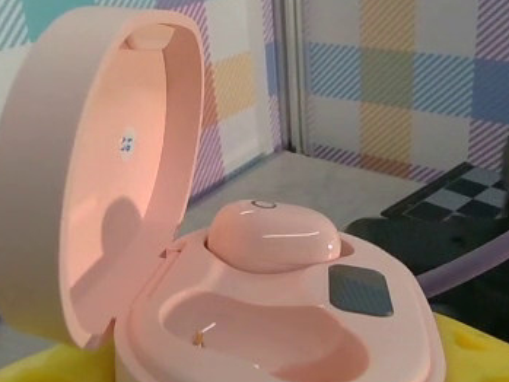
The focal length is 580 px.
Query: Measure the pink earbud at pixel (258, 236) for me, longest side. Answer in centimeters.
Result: Best guess, 2.1 cm.
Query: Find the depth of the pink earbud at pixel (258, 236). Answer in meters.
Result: I'd say 0.085 m.
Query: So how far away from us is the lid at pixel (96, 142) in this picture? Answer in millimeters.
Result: It's about 81 mm away.
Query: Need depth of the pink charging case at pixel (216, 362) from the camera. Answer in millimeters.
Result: That's 59 mm.
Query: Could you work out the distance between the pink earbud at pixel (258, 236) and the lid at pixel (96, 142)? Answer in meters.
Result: Just about 0.027 m.
